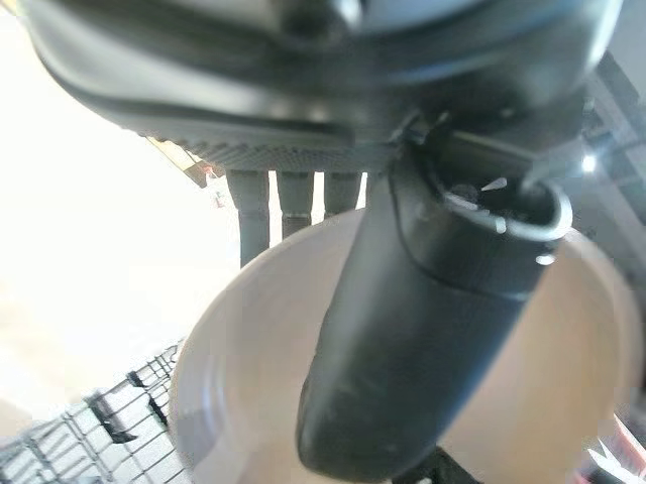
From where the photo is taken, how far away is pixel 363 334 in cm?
7.0

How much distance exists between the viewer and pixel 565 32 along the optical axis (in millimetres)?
45

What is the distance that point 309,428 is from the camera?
9.8cm

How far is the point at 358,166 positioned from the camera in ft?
0.232

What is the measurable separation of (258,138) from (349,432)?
82 mm

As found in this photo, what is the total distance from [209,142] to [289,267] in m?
0.056

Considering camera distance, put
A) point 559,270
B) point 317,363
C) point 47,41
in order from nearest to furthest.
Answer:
point 47,41 < point 317,363 < point 559,270

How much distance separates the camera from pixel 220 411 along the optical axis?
14.2 centimetres

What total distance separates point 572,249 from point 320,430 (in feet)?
0.373

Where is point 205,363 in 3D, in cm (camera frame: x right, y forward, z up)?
(-5.3, 12.4, -4.4)

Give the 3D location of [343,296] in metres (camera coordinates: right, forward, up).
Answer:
(0.002, 0.073, -0.010)

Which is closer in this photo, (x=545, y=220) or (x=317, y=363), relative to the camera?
(x=545, y=220)

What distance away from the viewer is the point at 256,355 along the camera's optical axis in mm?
140

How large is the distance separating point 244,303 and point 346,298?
0.060 meters

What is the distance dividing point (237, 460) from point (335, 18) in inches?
7.17

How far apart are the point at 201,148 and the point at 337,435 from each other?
86 millimetres

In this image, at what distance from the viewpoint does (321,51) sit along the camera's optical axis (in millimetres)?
45

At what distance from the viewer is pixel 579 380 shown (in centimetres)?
15.2

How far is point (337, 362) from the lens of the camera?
77 mm

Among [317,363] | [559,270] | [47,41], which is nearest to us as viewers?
[47,41]

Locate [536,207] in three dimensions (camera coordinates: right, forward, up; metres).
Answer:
(0.039, 0.059, 0.009)

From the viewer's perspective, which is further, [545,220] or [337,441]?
[337,441]
